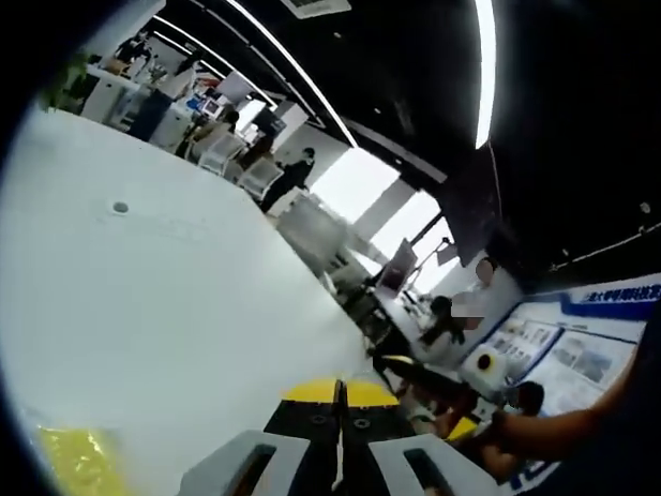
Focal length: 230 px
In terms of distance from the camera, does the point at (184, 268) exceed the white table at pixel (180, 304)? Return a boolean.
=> true
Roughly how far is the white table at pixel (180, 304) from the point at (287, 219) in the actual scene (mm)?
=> about 1293 mm
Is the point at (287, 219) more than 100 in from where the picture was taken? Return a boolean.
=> false
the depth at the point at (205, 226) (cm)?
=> about 53.9 cm
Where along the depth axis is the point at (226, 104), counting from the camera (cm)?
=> about 255.8 cm
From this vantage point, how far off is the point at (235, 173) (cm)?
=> about 284.4 cm
